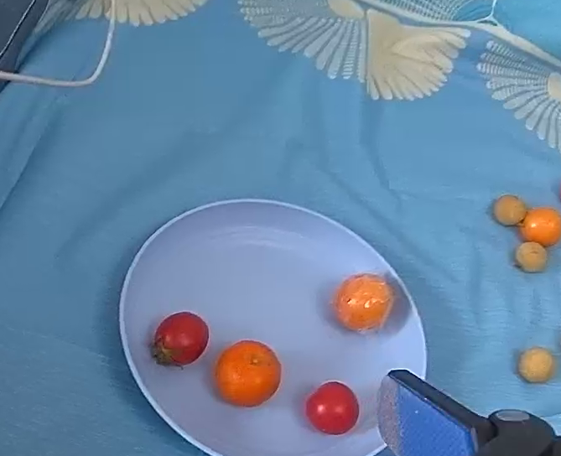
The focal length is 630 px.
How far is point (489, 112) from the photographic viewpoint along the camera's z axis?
61.7cm

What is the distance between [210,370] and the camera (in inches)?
13.95

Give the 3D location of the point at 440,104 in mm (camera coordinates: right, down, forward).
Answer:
(162, -121, 601)

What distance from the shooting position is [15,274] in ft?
1.178

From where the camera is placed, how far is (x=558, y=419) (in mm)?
382

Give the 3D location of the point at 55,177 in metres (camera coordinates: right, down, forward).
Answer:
(-0.157, -0.036, 0.416)

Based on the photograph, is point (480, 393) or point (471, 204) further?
point (471, 204)

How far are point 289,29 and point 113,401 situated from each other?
16.44 inches

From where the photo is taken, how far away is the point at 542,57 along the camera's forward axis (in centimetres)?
65.2

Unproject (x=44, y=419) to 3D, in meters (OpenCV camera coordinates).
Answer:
(-0.125, 0.105, 0.309)

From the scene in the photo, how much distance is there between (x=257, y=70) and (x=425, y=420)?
1.550 feet

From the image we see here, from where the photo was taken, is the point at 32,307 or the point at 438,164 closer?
the point at 32,307

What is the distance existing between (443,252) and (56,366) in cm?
29.9

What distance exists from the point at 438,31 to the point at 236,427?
489 millimetres

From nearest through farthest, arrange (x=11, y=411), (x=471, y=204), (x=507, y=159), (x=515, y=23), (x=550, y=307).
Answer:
1. (x=11, y=411)
2. (x=550, y=307)
3. (x=471, y=204)
4. (x=507, y=159)
5. (x=515, y=23)

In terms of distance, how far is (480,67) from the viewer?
0.649 metres

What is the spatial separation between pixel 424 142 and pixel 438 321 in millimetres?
190

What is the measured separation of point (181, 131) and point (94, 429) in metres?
0.249

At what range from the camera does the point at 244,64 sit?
1.818 ft

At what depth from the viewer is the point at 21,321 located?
13.42 inches

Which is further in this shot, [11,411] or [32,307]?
[32,307]

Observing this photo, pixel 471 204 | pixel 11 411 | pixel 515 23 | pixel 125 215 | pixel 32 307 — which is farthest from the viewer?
pixel 515 23

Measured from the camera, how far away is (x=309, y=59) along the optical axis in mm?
575
